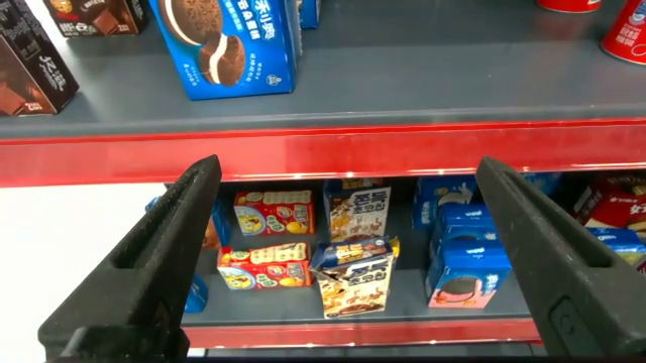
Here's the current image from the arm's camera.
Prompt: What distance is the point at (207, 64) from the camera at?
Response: ~25.2 cm

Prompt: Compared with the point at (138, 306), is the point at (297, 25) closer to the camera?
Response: no

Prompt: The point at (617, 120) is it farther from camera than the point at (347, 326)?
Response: no

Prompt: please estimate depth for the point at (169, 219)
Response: ~9.3 cm

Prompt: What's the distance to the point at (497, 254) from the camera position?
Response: ~45.7 cm

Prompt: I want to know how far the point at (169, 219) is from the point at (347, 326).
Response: ~50.8 cm

